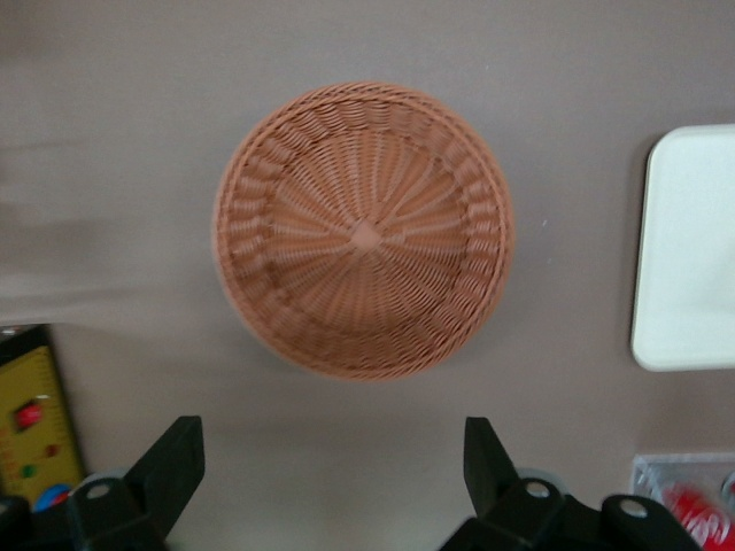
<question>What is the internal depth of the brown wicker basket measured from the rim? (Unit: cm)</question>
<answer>4.8 cm.</answer>
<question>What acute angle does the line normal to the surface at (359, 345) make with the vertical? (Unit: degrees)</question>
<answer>57 deg.</answer>
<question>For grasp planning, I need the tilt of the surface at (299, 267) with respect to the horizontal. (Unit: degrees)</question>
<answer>5 deg.</answer>
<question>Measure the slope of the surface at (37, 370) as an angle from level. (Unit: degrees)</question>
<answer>89 deg.</answer>
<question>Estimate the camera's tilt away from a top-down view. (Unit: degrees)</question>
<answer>13 deg.</answer>
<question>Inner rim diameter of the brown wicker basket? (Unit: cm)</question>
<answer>27.4 cm.</answer>
